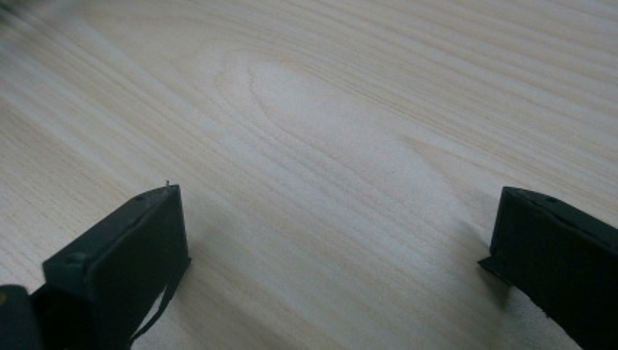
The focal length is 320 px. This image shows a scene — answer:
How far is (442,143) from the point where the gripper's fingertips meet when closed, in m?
0.043

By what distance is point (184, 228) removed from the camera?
0.280ft

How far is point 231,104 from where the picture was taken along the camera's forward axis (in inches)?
4.88

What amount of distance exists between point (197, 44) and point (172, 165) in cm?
5.7

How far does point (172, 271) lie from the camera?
8.2cm

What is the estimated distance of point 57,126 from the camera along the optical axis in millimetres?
124

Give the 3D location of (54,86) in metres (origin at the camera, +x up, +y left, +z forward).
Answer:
(0.037, 0.106, 0.131)

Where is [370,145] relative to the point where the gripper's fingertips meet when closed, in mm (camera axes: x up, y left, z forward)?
(17, -14, 2)

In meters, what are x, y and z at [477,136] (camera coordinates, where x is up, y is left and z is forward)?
(0.014, -0.061, 0.114)

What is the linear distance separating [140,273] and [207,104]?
0.075 m

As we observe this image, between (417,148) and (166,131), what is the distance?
0.094 m

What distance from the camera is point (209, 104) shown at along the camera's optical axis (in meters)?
0.124

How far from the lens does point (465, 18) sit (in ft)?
0.447

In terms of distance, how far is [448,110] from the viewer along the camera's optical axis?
4.69 inches

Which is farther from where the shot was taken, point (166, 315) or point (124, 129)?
point (124, 129)

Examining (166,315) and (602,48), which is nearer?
(166,315)

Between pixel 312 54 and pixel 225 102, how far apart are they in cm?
4.1

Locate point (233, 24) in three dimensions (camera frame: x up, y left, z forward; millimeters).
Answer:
(67, 33, 140)

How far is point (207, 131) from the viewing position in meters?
0.120

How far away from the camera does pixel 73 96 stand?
0.422ft

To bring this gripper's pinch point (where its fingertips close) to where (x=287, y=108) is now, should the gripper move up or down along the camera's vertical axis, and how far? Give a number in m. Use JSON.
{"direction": "up", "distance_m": 0.032}

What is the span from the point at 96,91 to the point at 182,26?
0.045m

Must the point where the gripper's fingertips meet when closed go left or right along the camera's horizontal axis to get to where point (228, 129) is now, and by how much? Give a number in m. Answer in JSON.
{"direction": "left", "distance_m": 0.039}

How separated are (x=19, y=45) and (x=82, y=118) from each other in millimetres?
53
